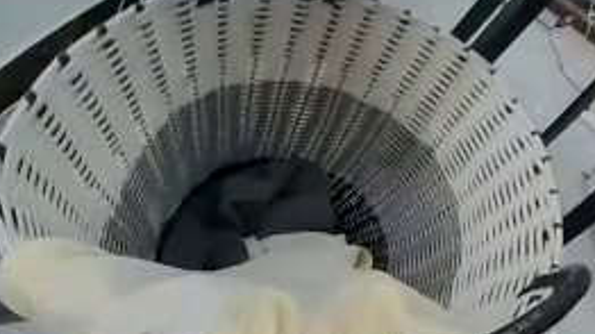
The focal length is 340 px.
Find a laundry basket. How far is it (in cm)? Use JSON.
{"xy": [214, 76], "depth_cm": 36.8}
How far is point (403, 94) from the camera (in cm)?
43.9
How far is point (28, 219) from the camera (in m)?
0.174
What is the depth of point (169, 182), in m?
0.427
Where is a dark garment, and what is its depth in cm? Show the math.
Pixel: (250, 201)
Endpoints: (227, 168), (250, 237)
Apparent size = sqrt((250 - 227)^2 + (237 - 168)^2) = 73 px
Actual size ≈ 11.2 cm
Depth = focal length * actual size / apparent size = 340 * 11.2 / 73 = 52.2 cm
